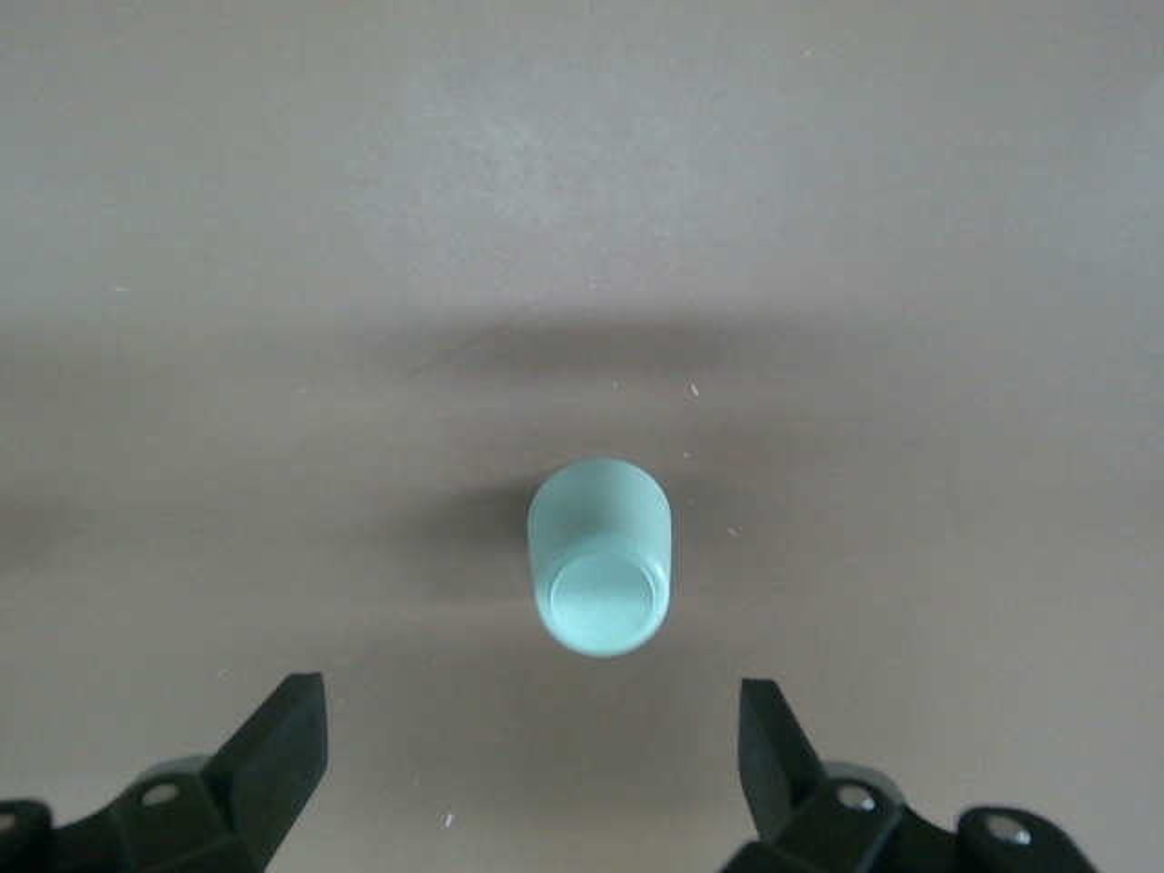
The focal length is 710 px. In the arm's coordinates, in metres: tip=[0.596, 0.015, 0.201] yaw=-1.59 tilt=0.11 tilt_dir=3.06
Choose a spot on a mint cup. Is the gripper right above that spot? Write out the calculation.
Mint cup: at (601, 513)
Where the gripper would land: (564, 465)
Error right in the image: about 0.017 m
Error up in the image: about -0.008 m
Image right, in the arm's axes = (cos(yaw), sin(yaw)) = (cos(-1.59), sin(-1.59)) = (-0.019, -1.000)
Image up, in the arm's axes = (-sin(yaw), cos(yaw)) = (1.000, -0.019)
Move = error right * image right + error up * image up = 0.017 * (-0.019, -1.000) + (-0.008) * (1.000, -0.019) = (-0.008, -0.017) m
Target = tip + move = (0.596, 0.015) + (-0.008, -0.017) = (0.588, -0.002) m
Length of the move = sqrt((-0.008)^2 + (-0.017)^2) = 0.019 m
Lined up (within 0.02 m)? 0.019 < 0.02, so yes
